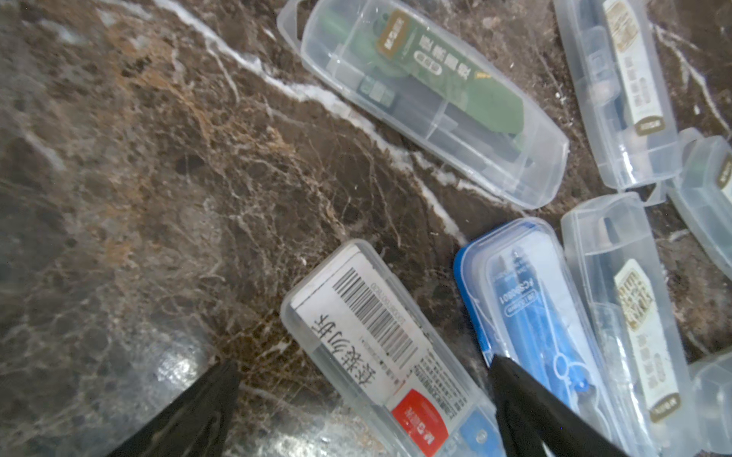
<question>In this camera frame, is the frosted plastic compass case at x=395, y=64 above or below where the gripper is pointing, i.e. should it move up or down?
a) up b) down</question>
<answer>a</answer>
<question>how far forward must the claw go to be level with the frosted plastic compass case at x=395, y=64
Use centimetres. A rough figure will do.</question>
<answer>6 centimeters</answer>
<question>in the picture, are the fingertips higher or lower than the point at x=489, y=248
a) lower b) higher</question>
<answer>a</answer>
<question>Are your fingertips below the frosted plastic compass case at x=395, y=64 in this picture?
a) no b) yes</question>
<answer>b</answer>
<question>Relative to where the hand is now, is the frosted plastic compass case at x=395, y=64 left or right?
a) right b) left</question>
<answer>a</answer>
